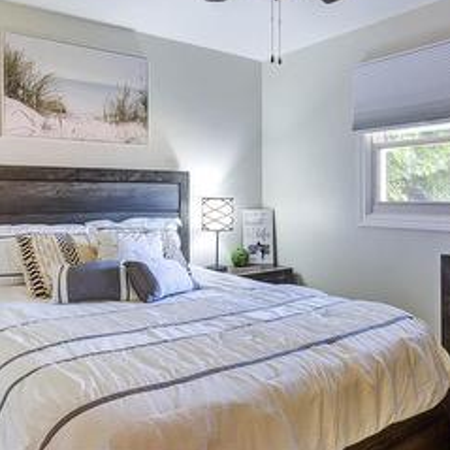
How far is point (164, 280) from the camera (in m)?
2.404
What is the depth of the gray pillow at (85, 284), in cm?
230.1
